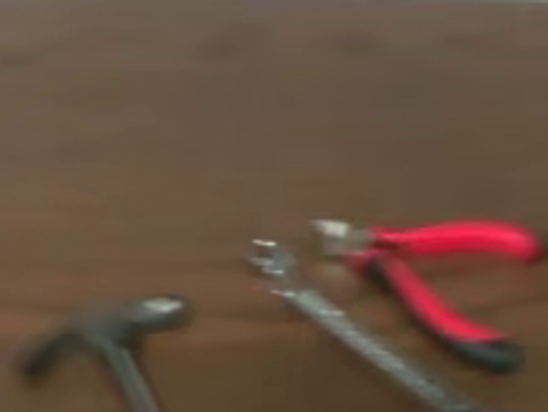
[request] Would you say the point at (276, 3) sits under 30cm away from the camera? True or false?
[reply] False.
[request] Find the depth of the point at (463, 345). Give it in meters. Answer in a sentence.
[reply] The point at (463, 345) is at a depth of 0.324m.
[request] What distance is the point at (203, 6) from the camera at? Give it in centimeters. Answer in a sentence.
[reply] The point at (203, 6) is at a depth of 58.3cm.
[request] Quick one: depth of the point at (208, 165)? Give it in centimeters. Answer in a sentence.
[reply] Looking through the camera, the point at (208, 165) is about 42.9cm away.
